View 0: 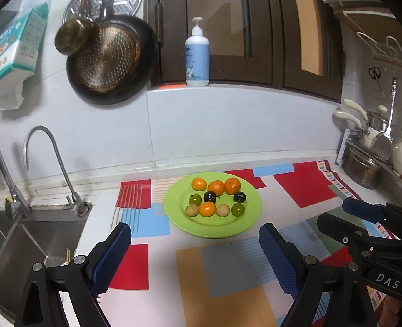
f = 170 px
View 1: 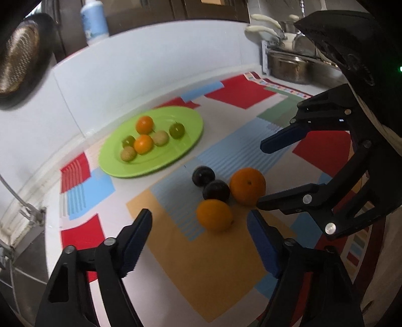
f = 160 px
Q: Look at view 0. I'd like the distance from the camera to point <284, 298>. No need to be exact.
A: approx. 18 cm
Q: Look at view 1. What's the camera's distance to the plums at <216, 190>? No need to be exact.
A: approx. 16 cm
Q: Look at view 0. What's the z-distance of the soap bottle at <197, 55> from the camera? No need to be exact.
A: approx. 34 cm
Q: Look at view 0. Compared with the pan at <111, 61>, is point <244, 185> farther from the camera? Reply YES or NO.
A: YES
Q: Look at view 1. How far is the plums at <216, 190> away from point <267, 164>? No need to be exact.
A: approx. 9 cm
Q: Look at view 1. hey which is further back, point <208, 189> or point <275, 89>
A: point <275, 89>
